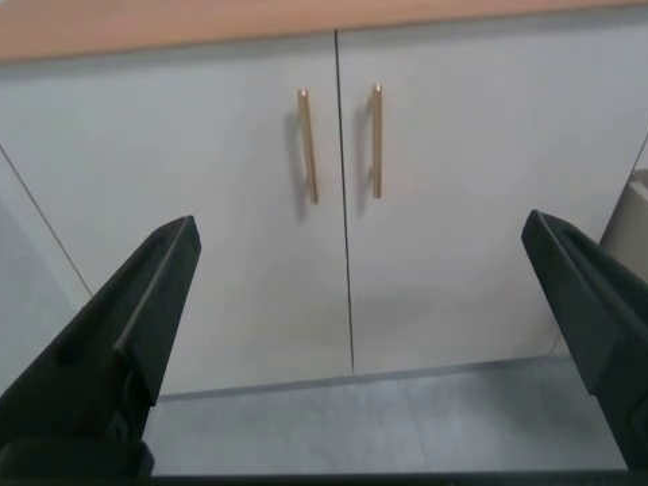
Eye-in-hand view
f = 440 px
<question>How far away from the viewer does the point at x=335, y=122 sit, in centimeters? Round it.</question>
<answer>Estimated at 52 centimeters.</answer>
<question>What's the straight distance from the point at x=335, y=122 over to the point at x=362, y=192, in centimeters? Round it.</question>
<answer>approx 11 centimeters</answer>
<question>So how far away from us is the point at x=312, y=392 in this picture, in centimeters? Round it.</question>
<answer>It's about 103 centimeters away.</answer>
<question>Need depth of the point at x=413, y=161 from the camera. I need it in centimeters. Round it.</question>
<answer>It's about 56 centimeters away.</answer>
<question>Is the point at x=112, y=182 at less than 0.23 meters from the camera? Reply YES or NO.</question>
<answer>NO.</answer>
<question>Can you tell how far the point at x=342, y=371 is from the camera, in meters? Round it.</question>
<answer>It's 0.90 meters away.</answer>
